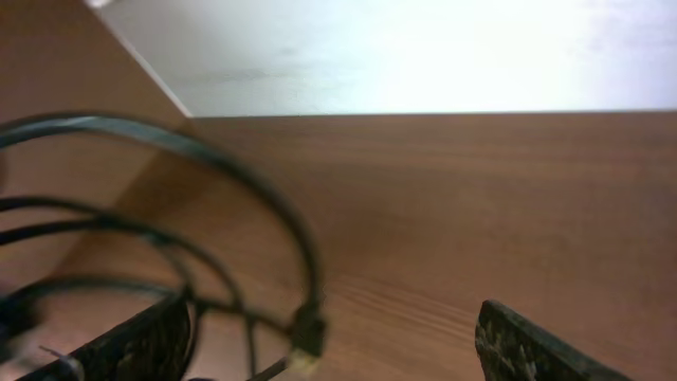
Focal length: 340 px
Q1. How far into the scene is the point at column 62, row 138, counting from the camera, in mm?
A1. 820 millimetres

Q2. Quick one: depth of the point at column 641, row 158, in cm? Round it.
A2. 49 centimetres

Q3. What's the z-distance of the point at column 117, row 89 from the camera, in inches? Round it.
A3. 36 inches

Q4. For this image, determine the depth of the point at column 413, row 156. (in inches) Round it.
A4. 26 inches

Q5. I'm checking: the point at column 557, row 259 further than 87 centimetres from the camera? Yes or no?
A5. no

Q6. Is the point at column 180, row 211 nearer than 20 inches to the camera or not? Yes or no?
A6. no

